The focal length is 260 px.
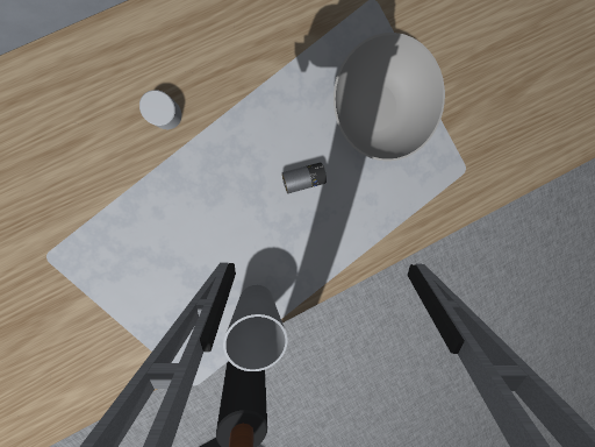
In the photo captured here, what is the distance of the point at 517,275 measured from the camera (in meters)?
1.299

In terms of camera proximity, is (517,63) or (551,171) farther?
(551,171)

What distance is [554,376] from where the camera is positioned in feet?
4.854

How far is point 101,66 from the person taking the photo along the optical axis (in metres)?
0.334

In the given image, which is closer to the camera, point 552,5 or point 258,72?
point 258,72

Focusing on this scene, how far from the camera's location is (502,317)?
133.5 centimetres

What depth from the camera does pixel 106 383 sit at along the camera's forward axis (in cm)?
41.5

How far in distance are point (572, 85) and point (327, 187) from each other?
0.471 metres

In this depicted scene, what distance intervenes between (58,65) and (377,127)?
1.445 ft

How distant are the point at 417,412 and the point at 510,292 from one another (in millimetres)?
799

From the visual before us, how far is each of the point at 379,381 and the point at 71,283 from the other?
1.373m

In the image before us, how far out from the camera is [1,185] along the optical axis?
341 mm

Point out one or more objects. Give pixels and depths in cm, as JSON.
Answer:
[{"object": "bowl", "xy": [388, 97], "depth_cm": 39.6}, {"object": "cup", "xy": [255, 333], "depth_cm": 38.8}, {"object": "battery", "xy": [303, 177], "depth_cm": 37.0}, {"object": "cylinder", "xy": [159, 110], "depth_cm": 32.5}]

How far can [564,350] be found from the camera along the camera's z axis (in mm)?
1452

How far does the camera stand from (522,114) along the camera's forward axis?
0.442 metres

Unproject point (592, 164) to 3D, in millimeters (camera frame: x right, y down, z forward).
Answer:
(1435, -286, 1243)

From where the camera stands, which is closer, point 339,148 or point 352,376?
point 339,148

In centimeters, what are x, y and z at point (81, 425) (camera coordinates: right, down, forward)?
(-35.7, 33.3, 42.2)
